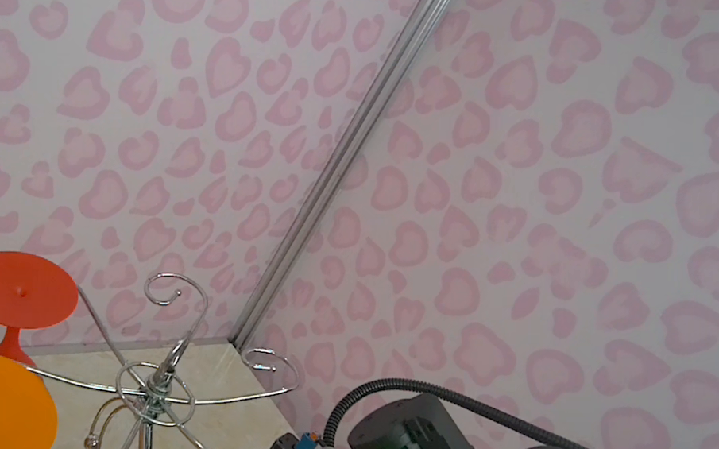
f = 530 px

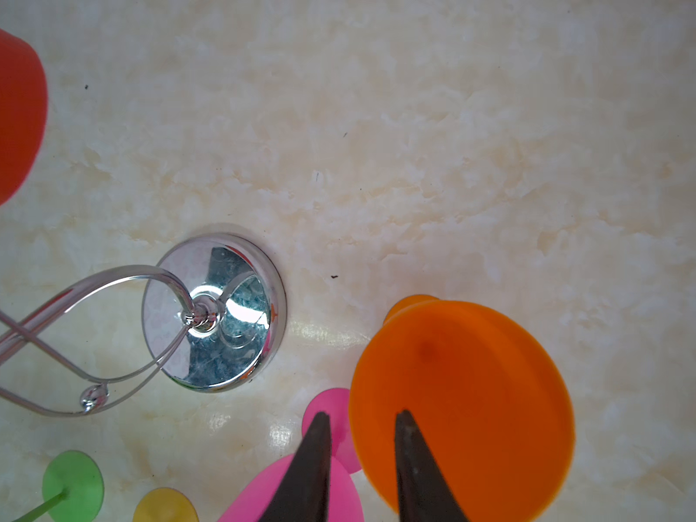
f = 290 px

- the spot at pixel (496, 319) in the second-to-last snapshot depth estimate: 84.4 centimeters
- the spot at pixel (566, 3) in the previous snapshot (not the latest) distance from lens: 85.3 centimeters
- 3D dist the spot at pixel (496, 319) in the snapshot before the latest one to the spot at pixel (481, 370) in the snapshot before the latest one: 7.7 centimeters
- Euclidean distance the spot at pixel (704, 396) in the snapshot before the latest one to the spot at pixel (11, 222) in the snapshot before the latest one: 86.6 centimeters
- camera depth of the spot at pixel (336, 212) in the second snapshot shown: 29.2 centimeters
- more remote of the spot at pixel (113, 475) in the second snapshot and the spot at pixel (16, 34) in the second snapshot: The spot at pixel (16, 34) in the second snapshot
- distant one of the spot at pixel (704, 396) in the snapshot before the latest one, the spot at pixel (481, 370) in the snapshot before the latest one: The spot at pixel (481, 370) in the snapshot before the latest one
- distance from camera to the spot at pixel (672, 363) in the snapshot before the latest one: 73.6 centimeters
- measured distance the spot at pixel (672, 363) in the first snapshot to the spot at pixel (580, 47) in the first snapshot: 40.2 centimeters
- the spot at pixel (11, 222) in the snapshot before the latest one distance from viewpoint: 60.8 centimeters
